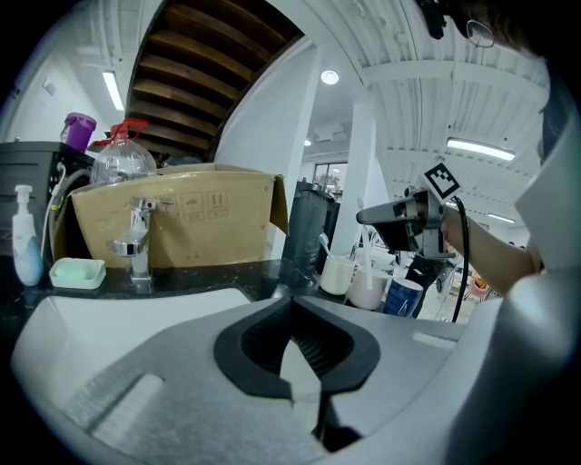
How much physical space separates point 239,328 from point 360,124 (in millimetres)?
1959

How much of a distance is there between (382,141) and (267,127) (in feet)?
7.95

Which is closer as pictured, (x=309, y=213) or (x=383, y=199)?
(x=309, y=213)

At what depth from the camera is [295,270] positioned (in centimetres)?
48.3

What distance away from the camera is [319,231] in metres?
1.25

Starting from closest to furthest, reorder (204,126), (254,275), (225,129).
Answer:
(254,275) → (204,126) → (225,129)

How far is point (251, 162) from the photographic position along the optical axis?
1079 mm

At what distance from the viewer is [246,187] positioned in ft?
1.15

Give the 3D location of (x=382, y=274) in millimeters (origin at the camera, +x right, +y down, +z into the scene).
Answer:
(228, 108, 291)

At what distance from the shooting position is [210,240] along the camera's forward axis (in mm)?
344

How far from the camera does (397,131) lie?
170.5 cm

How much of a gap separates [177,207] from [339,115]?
352.9cm

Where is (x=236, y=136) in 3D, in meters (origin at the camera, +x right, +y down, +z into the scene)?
(-0.644, -1.138, 1.409)

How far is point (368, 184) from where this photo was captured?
1268 mm

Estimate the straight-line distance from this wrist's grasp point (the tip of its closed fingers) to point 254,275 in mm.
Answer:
301

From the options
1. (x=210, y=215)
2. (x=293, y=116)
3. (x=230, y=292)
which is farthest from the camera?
(x=293, y=116)

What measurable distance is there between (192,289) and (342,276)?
359mm

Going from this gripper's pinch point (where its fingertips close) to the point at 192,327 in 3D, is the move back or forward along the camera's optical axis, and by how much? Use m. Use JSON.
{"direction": "back", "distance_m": 0.055}

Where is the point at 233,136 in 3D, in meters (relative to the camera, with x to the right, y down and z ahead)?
(-0.711, -1.196, 1.473)

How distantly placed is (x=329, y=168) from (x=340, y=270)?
4614 mm

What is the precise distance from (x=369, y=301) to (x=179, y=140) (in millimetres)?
2378

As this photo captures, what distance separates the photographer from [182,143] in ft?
4.59

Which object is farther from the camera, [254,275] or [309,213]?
[309,213]

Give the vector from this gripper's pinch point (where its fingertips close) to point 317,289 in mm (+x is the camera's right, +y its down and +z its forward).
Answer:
(70, 113, 258)

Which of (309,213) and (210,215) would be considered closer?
(210,215)

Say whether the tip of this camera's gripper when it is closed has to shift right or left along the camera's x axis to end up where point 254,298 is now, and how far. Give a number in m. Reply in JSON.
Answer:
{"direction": "left", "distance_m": 0.084}

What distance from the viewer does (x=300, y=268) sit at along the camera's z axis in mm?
510
